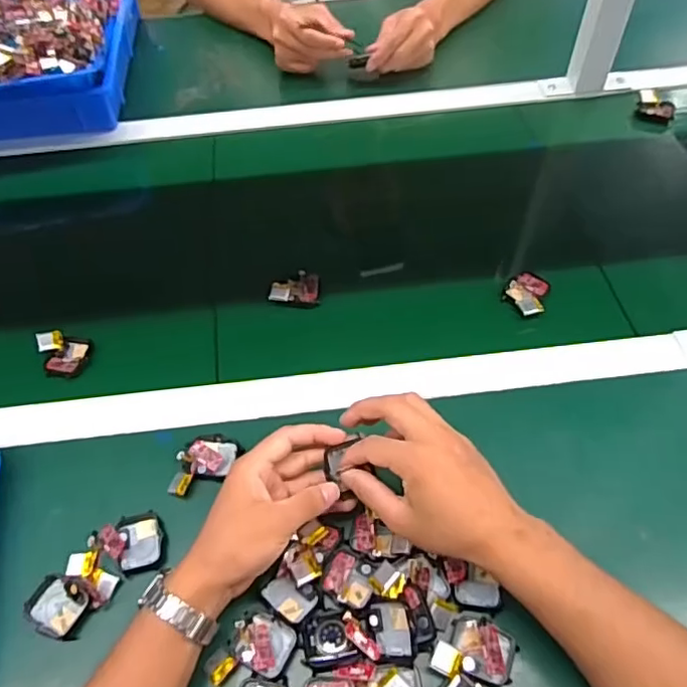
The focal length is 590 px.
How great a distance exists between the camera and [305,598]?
0.437 m

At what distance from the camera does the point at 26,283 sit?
953mm

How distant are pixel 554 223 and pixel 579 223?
0.041 m

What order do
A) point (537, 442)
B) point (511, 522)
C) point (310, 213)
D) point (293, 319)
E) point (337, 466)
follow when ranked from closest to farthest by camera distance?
point (511, 522) → point (337, 466) → point (537, 442) → point (293, 319) → point (310, 213)

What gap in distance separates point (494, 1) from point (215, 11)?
0.430m

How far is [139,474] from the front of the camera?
503mm

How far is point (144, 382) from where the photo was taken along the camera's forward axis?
57.7 centimetres

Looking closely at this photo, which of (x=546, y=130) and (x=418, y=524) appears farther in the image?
(x=546, y=130)

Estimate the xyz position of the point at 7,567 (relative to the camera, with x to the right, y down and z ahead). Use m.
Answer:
(-0.258, 0.173, 0.448)

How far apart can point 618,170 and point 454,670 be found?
2.556ft

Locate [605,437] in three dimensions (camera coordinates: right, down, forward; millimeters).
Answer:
(227, 82, 512)

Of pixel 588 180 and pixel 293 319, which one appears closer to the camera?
pixel 293 319

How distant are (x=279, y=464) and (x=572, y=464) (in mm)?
261

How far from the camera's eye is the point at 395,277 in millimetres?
1270

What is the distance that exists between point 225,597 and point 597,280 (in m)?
0.473

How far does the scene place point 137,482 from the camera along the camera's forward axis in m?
0.501

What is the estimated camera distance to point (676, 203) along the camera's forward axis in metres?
0.860

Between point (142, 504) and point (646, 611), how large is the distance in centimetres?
38.1

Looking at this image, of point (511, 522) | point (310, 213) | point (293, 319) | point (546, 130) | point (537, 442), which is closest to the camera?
point (511, 522)

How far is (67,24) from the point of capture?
72.9 centimetres

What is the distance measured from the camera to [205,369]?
1.887 feet

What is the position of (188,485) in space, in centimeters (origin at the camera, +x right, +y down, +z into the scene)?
(-12.9, 11.8, 48.8)

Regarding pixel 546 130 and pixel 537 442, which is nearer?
pixel 537 442
